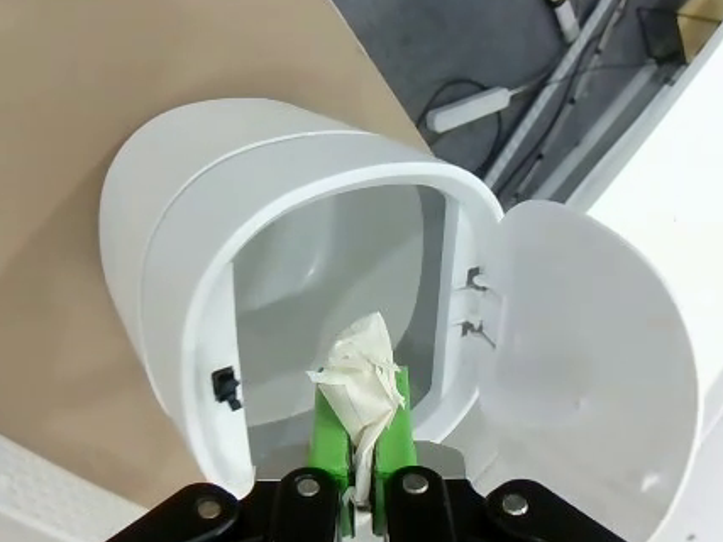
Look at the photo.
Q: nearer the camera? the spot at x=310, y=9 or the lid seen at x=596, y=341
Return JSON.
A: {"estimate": "lid seen at x=596, y=341"}
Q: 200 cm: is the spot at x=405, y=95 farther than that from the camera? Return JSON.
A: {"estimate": false}
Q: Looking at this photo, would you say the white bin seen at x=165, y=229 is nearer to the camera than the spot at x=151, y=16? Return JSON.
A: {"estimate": true}
